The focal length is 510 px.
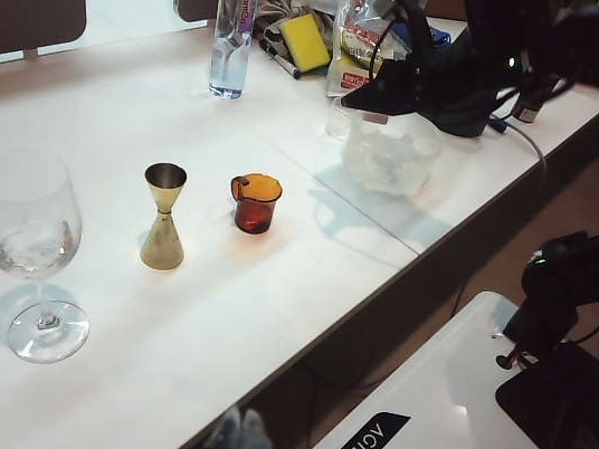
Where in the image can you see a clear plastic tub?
[391, 155]

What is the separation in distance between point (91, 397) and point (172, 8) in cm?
93.7

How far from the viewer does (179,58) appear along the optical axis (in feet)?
3.231

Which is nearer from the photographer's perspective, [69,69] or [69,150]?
[69,150]

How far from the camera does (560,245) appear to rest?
605 mm

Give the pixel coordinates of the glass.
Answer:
(31, 246)

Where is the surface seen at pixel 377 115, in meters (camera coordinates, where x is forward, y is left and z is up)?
(0.905, -0.137, 0.193)

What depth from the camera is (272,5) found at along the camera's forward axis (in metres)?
1.082

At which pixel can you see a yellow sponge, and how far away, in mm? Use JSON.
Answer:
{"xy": [304, 41], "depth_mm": 1030}

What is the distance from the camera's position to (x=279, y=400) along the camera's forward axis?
1.300m

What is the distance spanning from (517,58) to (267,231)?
0.358 meters

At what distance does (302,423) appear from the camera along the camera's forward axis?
49.96 inches

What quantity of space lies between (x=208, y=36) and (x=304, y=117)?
1.067ft

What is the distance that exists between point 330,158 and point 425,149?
0.538 feet

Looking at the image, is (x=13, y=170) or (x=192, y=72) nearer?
(x=13, y=170)

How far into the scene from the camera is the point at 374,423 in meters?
0.521

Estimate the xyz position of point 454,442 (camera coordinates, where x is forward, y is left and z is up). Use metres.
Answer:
(0.527, -0.160, -0.226)

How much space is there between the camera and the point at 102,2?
108.4 cm

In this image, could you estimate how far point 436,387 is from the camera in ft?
1.875

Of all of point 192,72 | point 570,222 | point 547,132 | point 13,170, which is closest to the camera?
point 13,170
